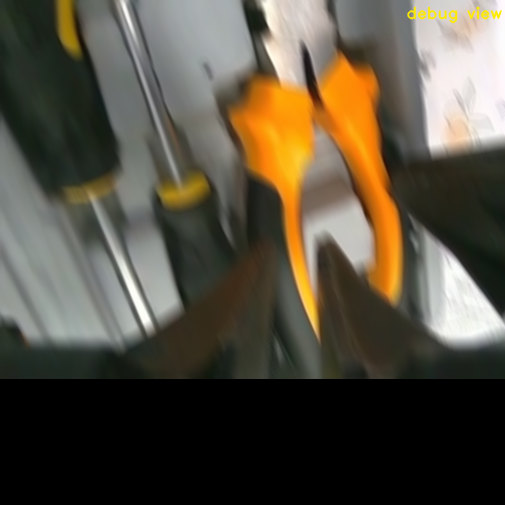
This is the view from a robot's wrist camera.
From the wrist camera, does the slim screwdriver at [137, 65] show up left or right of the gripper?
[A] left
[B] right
A

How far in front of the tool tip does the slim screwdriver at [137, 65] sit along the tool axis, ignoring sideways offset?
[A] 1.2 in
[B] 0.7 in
A

